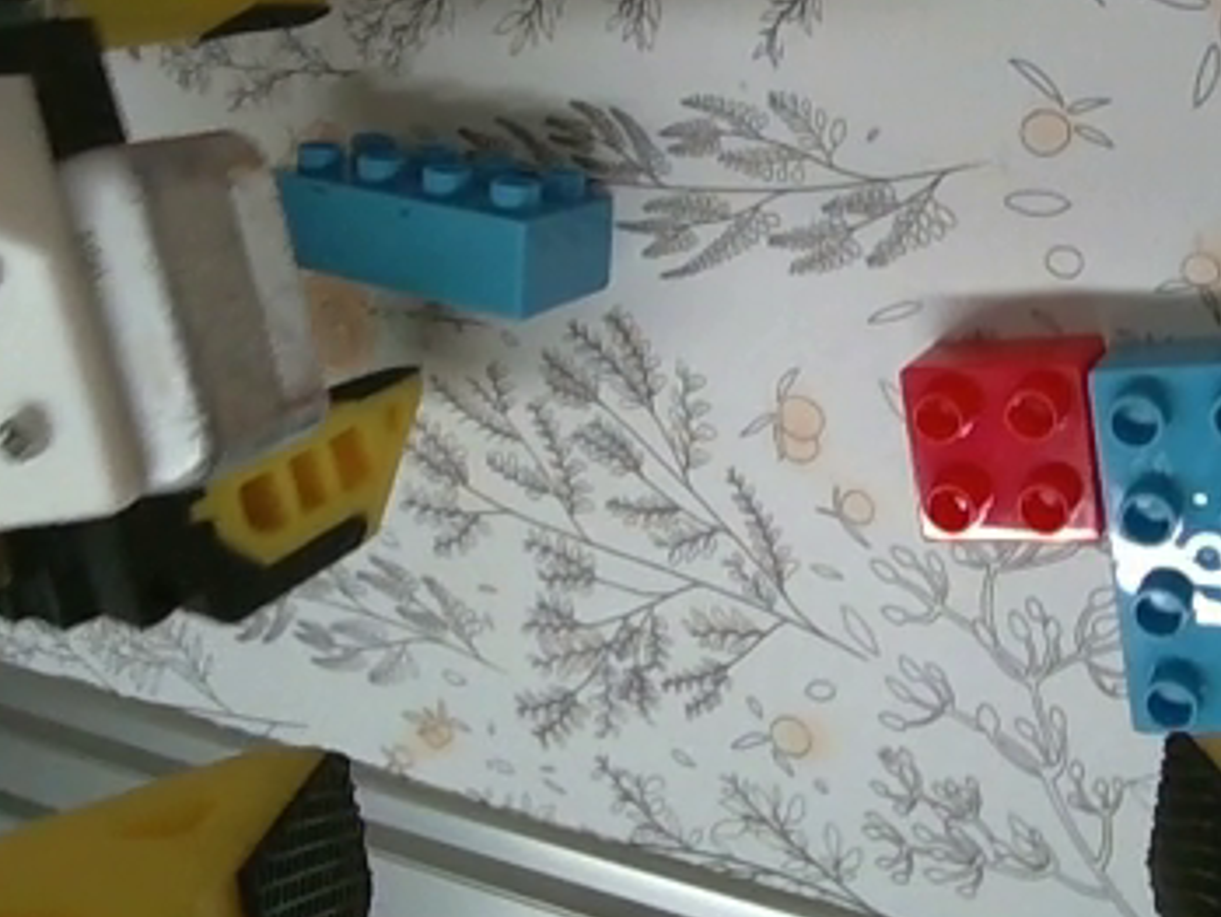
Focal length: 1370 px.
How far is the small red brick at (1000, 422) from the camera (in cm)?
23.4
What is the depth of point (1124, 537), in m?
0.22
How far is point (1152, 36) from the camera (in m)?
0.23
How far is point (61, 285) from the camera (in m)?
0.15
